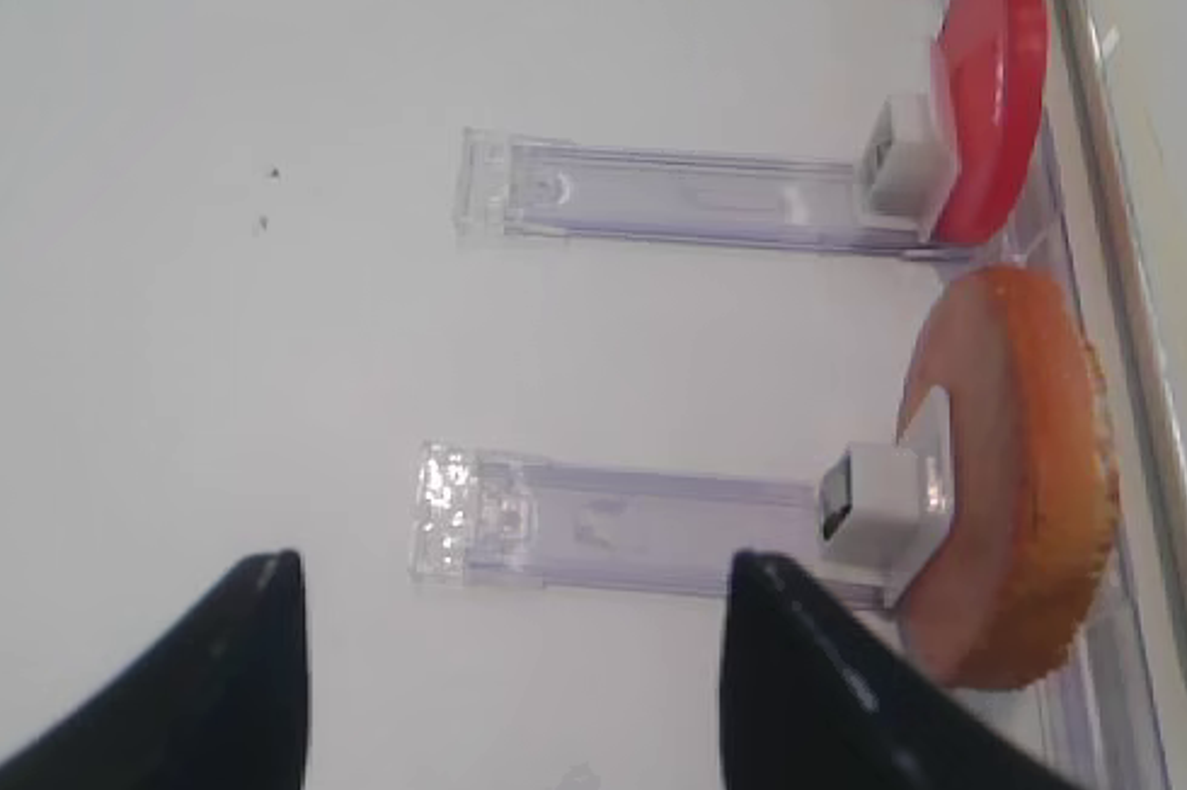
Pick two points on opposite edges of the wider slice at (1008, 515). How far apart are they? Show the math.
Actual span ≈ 9.0 cm
Endpoints: (1008, 267), (1008, 687)
Span in the image = 687 - 267 = 420 px
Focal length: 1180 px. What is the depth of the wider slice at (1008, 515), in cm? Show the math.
Depth = focal length * actual span / span in the image = 1180 * 9.0 / 420 = 25.3 cm
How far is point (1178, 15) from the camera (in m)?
0.42
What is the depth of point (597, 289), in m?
0.36
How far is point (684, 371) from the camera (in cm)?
35.0
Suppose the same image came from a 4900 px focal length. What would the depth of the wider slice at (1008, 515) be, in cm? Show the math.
Depth = focal length * actual span / span in the image = 4900 * 9.0 / 420 = 105.0 cm
